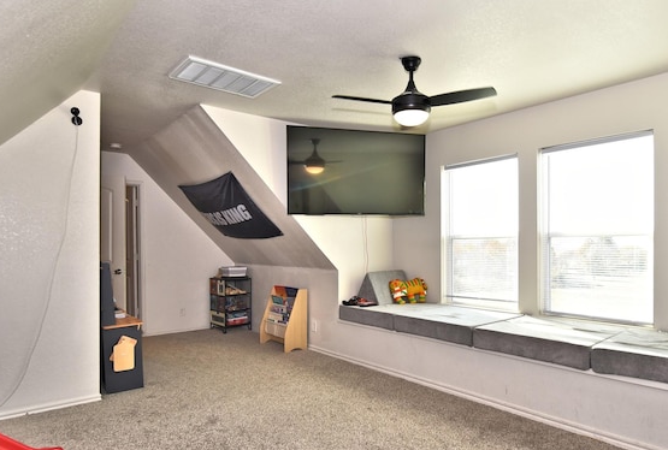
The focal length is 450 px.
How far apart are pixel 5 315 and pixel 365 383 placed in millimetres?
2912

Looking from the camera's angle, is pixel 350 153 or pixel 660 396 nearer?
pixel 660 396

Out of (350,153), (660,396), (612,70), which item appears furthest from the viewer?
(350,153)

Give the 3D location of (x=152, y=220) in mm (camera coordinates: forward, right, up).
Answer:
(6287, -2514, 57)

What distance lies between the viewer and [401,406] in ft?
11.4

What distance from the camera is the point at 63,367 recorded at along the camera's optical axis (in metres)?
3.61

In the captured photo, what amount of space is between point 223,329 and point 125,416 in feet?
9.54

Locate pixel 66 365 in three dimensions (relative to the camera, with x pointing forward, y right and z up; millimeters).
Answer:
(3623, -2126, -1119)

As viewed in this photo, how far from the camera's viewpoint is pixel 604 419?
2.80 m

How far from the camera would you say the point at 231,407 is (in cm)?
348

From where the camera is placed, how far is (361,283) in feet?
16.9

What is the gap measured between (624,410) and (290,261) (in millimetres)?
3795

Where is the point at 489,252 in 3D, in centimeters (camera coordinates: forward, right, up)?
(457, 161, -28)

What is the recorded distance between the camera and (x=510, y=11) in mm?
2388

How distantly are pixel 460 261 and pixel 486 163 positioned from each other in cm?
110

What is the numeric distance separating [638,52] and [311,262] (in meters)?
3.68

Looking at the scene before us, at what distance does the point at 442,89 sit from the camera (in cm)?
365

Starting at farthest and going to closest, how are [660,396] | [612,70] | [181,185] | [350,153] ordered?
[181,185] > [350,153] > [612,70] > [660,396]

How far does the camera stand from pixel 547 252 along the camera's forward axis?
4.07 meters

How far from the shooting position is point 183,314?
6.41 metres

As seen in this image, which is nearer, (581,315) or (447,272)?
(581,315)

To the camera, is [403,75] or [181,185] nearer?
[403,75]

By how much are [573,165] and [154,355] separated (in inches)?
186
